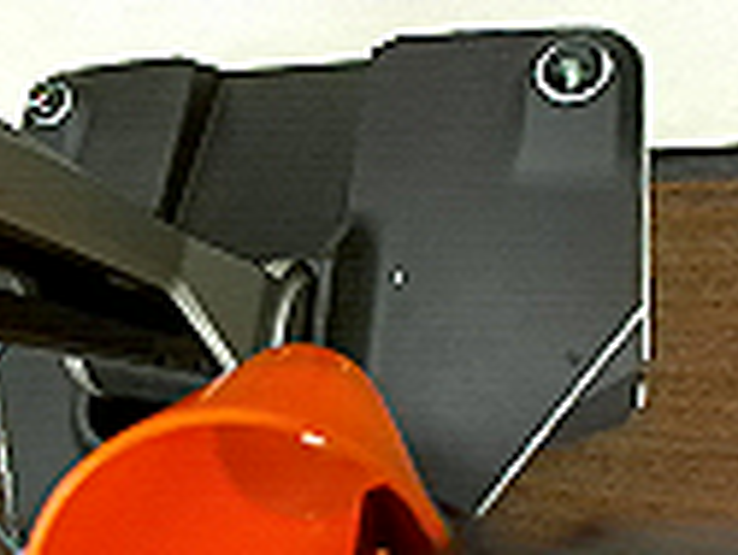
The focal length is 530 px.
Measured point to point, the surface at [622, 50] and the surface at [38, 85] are fifty-nine centimetres apart.
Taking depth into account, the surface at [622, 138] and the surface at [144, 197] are forty-three centimetres apart.
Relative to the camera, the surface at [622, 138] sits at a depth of forty-three centimetres.
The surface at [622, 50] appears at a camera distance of forty-five centimetres.
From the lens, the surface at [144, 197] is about fifty-two centimetres away.
